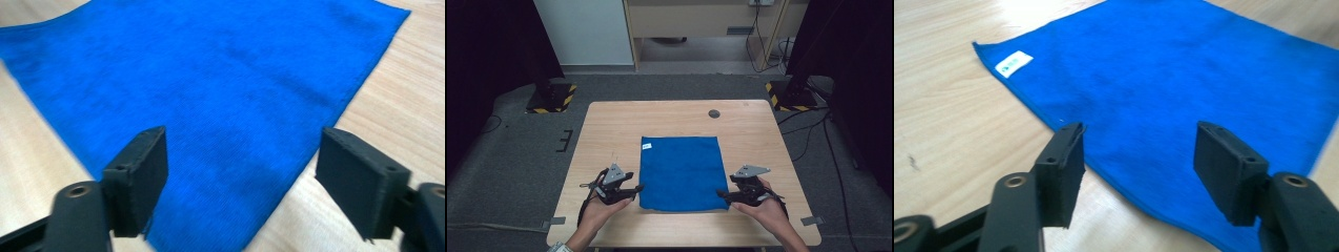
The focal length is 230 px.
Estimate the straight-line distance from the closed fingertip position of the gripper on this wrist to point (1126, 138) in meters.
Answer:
0.070

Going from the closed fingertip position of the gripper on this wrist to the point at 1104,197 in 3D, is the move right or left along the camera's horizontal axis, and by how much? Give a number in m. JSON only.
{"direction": "left", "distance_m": 0.018}

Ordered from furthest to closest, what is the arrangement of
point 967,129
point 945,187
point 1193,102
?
point 1193,102 > point 967,129 > point 945,187

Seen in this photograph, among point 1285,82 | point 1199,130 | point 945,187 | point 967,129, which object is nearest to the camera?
point 1199,130

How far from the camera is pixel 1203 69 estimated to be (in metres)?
0.237

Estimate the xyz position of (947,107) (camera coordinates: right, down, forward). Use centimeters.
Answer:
(-14.6, -1.6, 19.5)

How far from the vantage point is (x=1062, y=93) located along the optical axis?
0.208 metres

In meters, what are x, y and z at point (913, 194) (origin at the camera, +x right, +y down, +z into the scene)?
(-0.135, 0.046, 0.150)

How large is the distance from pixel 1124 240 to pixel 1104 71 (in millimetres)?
154

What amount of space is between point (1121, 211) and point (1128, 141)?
0.055 m

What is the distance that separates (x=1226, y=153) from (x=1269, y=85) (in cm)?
19.6

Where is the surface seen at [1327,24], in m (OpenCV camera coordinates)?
(0.289, -0.138, 0.310)

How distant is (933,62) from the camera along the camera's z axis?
23.0 cm

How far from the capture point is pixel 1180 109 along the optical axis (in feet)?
0.666

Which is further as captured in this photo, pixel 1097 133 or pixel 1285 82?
pixel 1285 82

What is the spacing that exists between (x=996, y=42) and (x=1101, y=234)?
0.234m

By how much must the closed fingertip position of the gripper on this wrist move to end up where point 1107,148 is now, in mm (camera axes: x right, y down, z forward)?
(-17, 11, 64)

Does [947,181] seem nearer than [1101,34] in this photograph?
Yes

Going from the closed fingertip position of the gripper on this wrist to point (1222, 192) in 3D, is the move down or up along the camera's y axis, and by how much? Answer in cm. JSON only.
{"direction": "down", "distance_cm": 1.7}

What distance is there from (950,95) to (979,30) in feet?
0.353

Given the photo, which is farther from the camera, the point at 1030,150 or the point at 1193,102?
the point at 1193,102

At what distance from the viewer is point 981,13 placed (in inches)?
11.43

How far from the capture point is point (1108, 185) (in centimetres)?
16.0

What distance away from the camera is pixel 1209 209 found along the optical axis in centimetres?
15.1

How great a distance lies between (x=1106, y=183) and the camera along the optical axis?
6.34 inches

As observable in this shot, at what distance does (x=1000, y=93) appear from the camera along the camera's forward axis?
0.681 ft

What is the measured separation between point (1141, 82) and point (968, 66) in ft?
0.572
